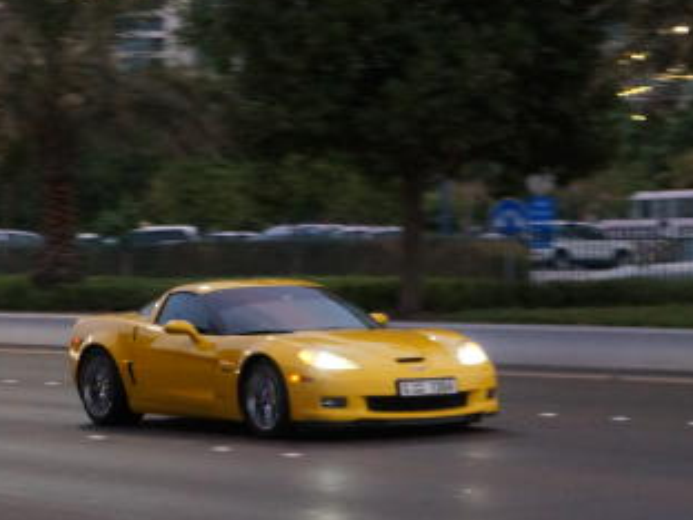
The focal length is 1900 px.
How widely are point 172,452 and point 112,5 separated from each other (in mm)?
23467

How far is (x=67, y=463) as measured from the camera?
14.2 metres

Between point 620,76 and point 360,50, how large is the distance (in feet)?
16.0

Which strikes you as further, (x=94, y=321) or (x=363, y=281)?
(x=363, y=281)

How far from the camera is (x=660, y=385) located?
20666mm

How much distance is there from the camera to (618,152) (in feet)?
108

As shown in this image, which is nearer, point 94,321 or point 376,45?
point 94,321

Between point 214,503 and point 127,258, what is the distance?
30.8m

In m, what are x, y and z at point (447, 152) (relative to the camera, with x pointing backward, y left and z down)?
(-30.61, -1.63, -1.73)

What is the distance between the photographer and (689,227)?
1213 inches

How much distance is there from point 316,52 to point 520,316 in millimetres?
5379

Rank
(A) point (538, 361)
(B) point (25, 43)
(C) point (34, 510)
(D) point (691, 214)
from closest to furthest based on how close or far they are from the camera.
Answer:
(C) point (34, 510) → (A) point (538, 361) → (B) point (25, 43) → (D) point (691, 214)

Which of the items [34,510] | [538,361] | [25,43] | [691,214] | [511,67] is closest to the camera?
[34,510]

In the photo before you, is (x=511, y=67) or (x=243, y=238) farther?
(x=243, y=238)

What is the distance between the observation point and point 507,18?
30154mm

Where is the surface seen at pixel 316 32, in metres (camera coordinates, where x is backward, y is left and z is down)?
(-30.04, 0.47, -3.58)

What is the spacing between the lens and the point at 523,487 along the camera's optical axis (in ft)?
39.4

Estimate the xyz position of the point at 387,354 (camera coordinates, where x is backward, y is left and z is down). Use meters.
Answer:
(-14.89, -0.32, 0.74)

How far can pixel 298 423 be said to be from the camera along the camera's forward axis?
14.9 meters

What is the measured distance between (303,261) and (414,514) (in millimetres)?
28294

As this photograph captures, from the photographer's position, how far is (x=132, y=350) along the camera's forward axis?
16.6 m

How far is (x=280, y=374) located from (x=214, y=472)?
1778mm

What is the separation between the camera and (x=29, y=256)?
4866 centimetres
